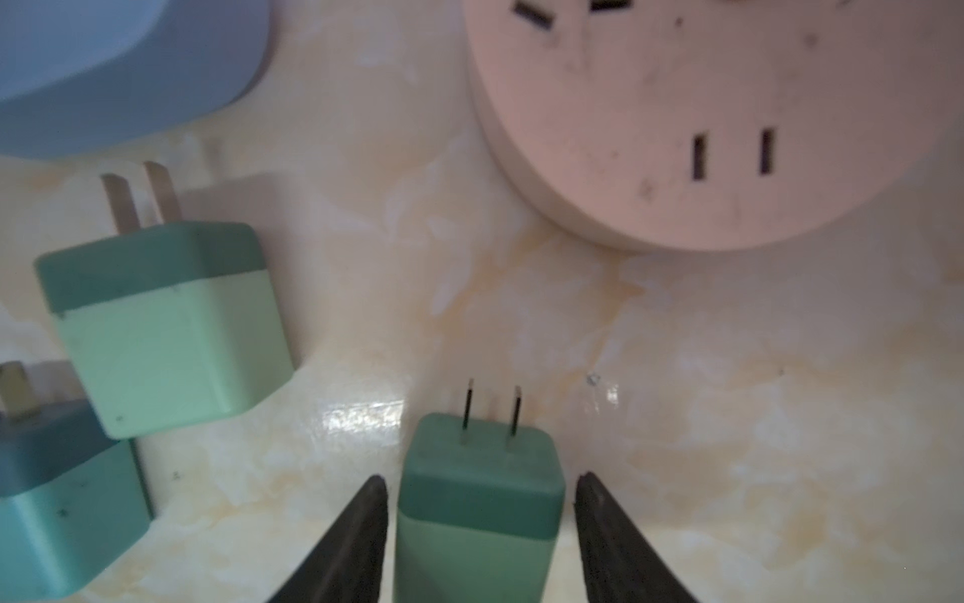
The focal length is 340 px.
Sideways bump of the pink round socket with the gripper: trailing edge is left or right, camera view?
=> left
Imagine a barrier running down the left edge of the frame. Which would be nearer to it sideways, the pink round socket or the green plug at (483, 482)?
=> the green plug
